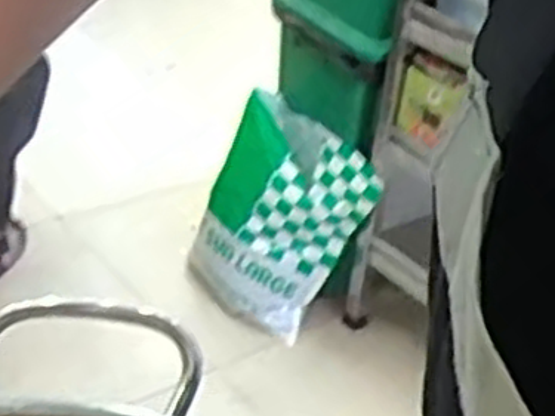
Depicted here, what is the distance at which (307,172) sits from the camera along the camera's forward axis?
1.843m

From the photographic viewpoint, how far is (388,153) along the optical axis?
1728 millimetres

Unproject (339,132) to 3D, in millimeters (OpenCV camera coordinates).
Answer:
(114, -138, 1798)

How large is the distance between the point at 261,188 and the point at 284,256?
14.6cm

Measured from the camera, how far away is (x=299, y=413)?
1749 mm

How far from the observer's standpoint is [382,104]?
1706mm

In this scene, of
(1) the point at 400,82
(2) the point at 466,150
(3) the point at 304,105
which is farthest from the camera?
(3) the point at 304,105

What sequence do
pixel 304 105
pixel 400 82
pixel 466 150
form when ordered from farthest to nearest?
pixel 304 105 → pixel 400 82 → pixel 466 150

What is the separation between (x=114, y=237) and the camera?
89.42 inches

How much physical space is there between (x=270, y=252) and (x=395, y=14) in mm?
506

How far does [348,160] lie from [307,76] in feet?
0.609

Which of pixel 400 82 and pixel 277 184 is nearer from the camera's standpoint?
pixel 400 82

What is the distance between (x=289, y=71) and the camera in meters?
1.864

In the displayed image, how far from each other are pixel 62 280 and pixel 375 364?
0.718 metres

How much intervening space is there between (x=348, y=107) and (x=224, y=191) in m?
0.310

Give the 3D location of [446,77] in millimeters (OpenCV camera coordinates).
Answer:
(277, -213, 1606)

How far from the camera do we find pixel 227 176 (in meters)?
1.908

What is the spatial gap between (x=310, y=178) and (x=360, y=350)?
34.9 cm

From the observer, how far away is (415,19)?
5.226 ft

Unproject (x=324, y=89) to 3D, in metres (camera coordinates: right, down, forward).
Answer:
(0.088, -0.219, 1.811)

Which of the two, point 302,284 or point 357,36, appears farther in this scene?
point 302,284

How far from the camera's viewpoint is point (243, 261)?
6.236ft
